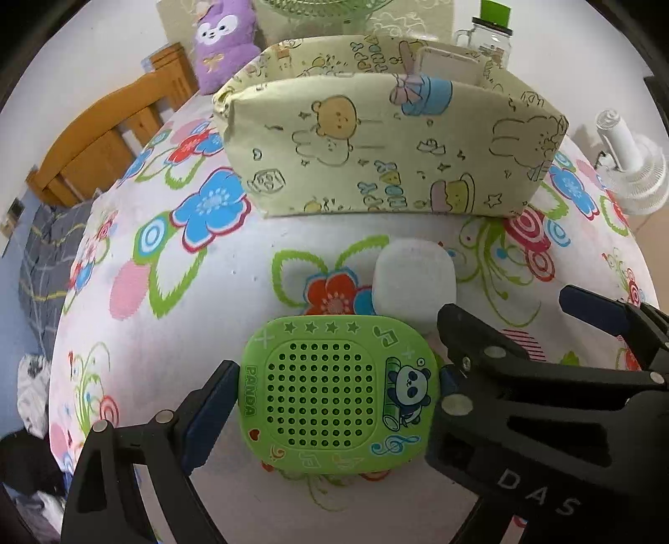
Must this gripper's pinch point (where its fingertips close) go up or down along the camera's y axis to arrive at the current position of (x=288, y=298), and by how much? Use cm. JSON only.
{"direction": "up", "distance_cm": 3.1}

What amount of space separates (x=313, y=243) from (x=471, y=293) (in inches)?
4.14

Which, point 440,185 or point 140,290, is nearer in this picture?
point 440,185

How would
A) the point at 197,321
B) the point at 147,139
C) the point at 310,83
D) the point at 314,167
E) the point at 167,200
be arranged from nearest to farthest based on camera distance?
the point at 310,83, the point at 314,167, the point at 197,321, the point at 167,200, the point at 147,139

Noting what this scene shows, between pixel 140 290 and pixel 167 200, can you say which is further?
pixel 167 200

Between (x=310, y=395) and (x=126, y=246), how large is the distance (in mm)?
231

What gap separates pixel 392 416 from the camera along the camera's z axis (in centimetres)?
9.8

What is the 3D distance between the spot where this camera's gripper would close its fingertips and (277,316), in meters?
0.043

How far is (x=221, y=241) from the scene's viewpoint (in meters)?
0.173

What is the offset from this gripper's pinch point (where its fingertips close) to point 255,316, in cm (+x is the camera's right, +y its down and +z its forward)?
(-4.9, -2.0, 1.7)

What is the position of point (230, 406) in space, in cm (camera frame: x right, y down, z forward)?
(-4.6, 4.8, 9.5)

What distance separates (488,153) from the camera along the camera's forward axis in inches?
4.26

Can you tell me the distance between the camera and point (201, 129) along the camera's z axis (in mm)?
267

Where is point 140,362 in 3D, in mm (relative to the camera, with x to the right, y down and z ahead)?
(-142, 50, 139)

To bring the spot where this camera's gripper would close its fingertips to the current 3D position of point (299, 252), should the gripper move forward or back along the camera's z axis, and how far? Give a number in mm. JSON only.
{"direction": "forward", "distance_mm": 32}

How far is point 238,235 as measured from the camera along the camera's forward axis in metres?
0.173

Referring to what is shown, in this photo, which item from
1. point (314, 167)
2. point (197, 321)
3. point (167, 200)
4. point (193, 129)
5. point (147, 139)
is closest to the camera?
point (314, 167)

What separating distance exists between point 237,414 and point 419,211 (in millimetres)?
170

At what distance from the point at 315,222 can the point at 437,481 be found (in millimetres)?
177

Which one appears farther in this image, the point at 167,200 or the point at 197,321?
the point at 167,200

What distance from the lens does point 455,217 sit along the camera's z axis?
0.166 meters

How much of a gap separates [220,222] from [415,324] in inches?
6.26

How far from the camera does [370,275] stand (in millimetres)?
152

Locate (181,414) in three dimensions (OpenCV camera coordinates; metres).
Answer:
(-0.054, 0.042, 0.069)

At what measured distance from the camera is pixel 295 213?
6.62 inches

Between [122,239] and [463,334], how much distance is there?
29.8 centimetres

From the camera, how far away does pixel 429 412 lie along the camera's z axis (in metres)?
0.098
